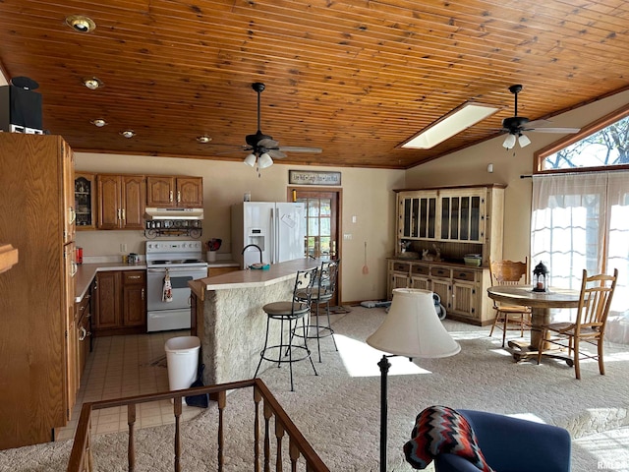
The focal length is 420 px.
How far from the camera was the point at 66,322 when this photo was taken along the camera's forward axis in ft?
9.33

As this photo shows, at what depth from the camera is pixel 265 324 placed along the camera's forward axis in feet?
13.8

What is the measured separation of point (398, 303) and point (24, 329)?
2.45 metres

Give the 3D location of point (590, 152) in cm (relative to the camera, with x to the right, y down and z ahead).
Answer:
(347, -104, 529)

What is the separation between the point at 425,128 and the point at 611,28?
239cm

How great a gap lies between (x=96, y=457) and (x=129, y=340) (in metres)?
2.78

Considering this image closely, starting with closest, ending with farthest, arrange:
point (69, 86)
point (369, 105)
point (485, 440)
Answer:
point (485, 440) < point (69, 86) < point (369, 105)

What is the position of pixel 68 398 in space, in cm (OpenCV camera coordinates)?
(-171, 113, 292)

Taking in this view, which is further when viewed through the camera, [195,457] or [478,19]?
[478,19]

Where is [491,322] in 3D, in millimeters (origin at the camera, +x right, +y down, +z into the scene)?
(2569, 1246, 6094)

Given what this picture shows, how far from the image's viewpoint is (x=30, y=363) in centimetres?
278

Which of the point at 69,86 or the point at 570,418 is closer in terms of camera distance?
the point at 570,418

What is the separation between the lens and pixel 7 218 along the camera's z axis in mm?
2662

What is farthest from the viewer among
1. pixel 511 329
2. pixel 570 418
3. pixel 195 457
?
pixel 511 329

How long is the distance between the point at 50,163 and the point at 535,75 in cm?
448

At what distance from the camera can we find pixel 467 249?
6648 millimetres

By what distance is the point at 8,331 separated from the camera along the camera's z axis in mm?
2715

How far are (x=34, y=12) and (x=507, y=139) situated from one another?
4.20 m

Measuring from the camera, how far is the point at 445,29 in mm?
3369

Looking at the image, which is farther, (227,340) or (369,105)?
(369,105)

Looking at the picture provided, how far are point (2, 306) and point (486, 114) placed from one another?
538 cm

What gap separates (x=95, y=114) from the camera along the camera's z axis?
15.0 ft

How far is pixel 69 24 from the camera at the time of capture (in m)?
2.88
